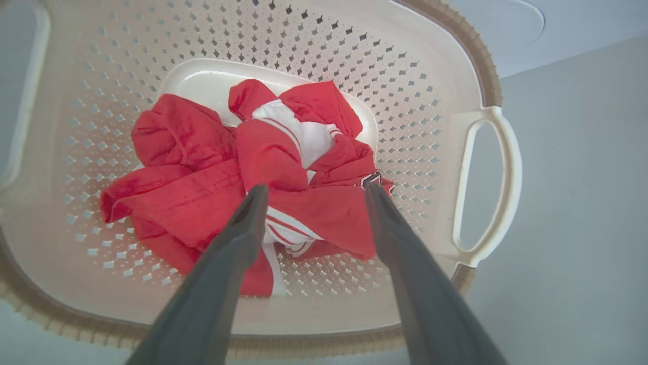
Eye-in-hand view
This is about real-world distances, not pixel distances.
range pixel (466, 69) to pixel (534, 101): 29.0 cm.
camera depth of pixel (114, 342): 12.2 cm.
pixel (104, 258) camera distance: 17.6 cm.
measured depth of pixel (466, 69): 20.1 cm.
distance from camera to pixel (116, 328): 12.9 cm.
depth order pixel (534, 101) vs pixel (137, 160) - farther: Pixel (534, 101).
